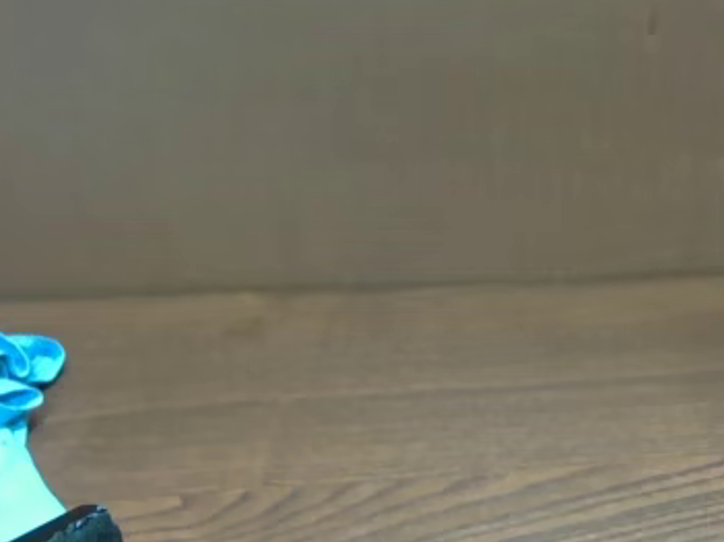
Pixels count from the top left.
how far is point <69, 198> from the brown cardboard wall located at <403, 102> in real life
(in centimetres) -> 29.0 centimetres
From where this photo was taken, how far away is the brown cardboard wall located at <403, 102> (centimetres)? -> 55.3 centimetres
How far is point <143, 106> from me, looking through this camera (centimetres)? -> 55.4 centimetres
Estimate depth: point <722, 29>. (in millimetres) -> 524 millimetres
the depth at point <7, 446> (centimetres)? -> 44.4 centimetres
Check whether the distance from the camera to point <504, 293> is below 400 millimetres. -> no
